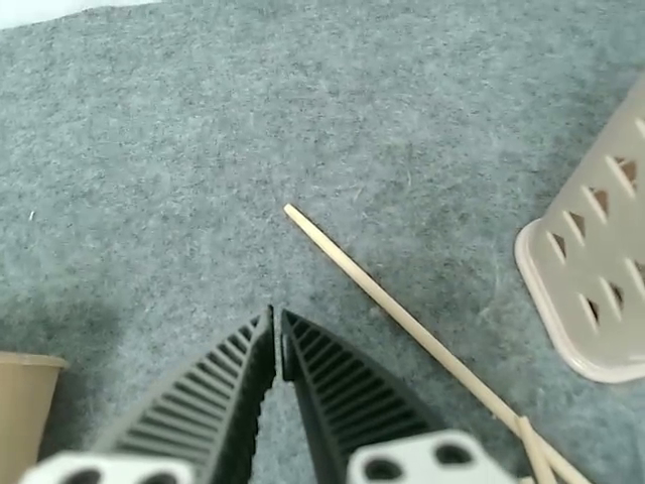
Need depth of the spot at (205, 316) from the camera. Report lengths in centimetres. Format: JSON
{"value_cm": 18.7}
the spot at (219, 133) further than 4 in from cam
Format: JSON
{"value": true}
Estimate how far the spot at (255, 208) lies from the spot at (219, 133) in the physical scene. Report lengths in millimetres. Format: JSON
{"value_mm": 42}
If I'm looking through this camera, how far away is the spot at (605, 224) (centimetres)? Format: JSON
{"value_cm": 13.4}
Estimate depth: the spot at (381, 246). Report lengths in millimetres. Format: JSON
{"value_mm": 192}
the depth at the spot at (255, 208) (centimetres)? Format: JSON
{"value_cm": 20.0}
